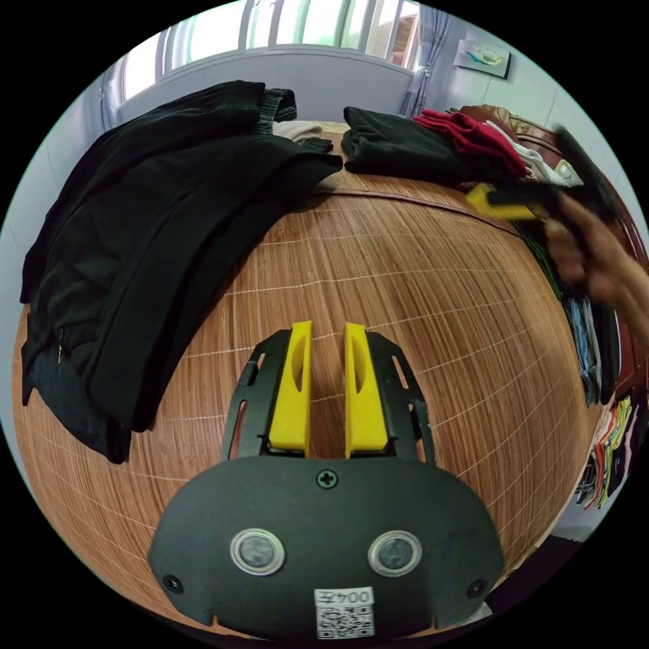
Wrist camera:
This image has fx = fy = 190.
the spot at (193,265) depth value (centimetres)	14.5
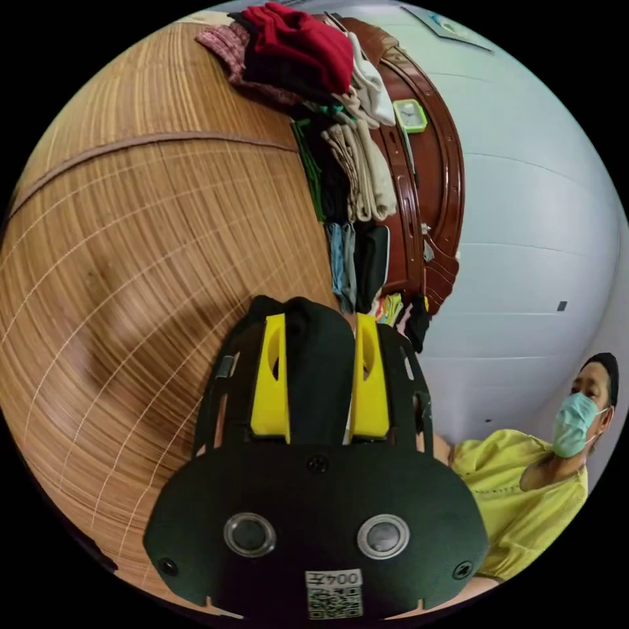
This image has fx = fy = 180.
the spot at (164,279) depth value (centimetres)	16.9
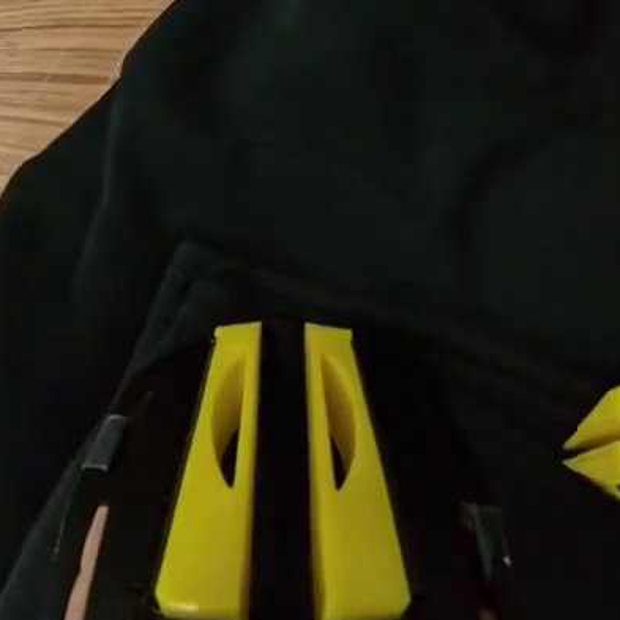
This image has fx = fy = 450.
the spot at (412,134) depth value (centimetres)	17.4
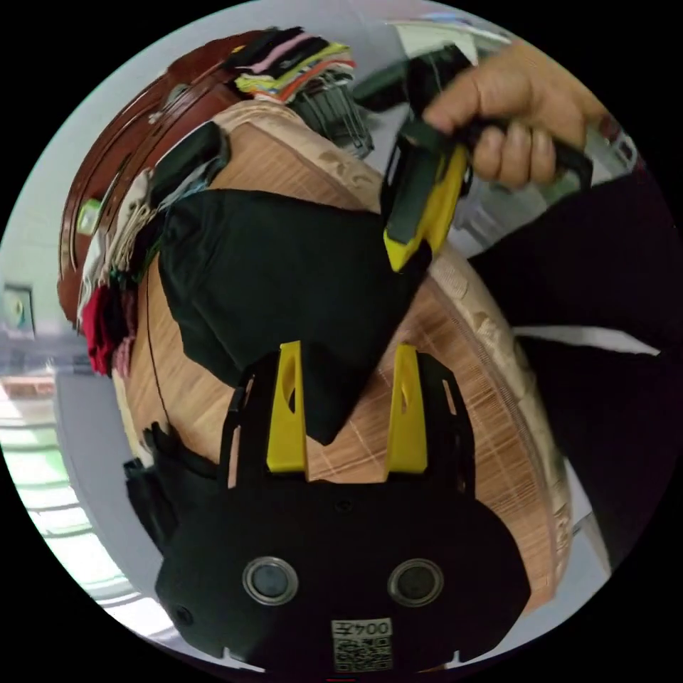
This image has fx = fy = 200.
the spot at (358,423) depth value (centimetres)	25.1
